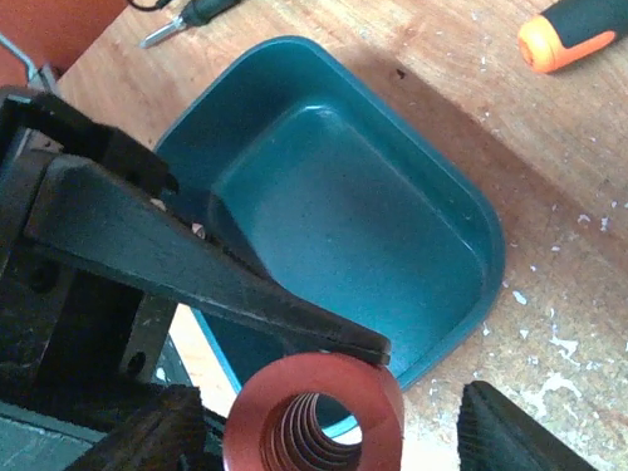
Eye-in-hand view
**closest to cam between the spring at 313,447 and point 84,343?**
The spring at 313,447

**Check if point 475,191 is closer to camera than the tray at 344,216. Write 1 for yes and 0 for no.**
1

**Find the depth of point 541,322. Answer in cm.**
Approximately 26.3 cm

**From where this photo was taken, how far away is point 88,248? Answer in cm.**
Approximately 10.1 cm

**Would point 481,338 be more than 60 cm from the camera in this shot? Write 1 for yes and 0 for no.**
0

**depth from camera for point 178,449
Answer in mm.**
Approximately 73 mm

